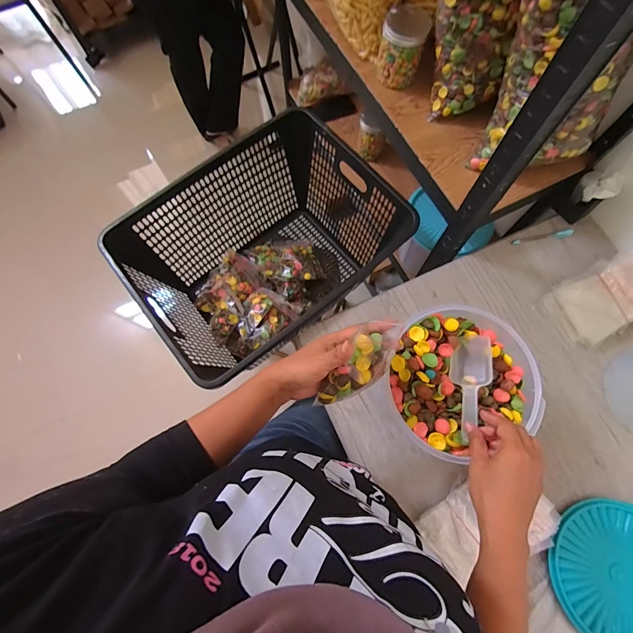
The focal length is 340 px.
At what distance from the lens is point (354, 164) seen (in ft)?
2.515

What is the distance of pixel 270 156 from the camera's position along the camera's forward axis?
857 millimetres

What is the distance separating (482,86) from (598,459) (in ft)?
2.310

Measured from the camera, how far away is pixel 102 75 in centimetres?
205.2

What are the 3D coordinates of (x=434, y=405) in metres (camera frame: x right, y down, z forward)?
(0.161, 0.121, 0.466)

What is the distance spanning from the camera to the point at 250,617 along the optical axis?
17.1cm

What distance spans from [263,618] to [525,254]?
767 mm

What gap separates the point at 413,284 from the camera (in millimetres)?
710

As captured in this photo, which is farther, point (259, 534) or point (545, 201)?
point (545, 201)

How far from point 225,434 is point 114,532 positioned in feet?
0.679

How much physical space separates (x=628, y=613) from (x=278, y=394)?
647 millimetres

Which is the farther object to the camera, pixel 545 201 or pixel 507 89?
pixel 545 201

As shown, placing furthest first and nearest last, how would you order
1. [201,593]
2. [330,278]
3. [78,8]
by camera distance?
[78,8]
[330,278]
[201,593]

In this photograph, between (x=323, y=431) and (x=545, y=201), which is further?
(x=545, y=201)

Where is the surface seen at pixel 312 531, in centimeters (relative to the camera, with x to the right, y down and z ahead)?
(-0.3, 15.4, 24.5)

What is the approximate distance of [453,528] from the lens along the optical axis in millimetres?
558

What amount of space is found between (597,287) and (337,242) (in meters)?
0.618

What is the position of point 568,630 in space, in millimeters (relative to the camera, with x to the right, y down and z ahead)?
(381, 475, 519)

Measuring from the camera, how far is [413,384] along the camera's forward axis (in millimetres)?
473

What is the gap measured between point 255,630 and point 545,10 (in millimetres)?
718

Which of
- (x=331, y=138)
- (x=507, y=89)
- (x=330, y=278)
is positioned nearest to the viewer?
(x=507, y=89)

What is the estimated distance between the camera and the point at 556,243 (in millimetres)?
720

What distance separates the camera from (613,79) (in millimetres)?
490
